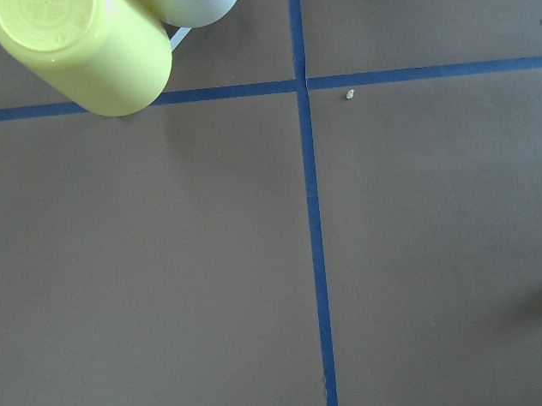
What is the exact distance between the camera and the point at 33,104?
1.089 feet

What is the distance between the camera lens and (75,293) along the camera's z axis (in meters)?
0.339

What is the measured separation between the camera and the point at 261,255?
339 mm

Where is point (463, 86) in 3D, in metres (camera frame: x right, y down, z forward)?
(0.161, -0.098, 0.334)

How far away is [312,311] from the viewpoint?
34.1cm

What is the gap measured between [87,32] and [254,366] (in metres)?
0.281

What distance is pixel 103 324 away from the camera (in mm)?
340

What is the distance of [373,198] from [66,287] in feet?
0.890

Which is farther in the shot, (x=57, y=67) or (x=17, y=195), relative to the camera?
(x=17, y=195)

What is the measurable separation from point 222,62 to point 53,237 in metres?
0.205

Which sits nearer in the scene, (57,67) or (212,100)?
(57,67)

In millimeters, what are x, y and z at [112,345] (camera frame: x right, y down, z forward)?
(-136, 123, 341)

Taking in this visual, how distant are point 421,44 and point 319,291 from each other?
0.225 metres

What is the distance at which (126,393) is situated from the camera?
1.125 feet

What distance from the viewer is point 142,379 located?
34.3 cm

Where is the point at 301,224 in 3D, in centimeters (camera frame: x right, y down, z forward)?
(2.6, 1.9, 33.8)

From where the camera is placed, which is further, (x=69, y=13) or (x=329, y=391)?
(x=329, y=391)

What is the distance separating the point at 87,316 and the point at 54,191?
110 millimetres

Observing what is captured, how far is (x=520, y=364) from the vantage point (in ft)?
1.129

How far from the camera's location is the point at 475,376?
1.130 feet

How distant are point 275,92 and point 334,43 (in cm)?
6.3
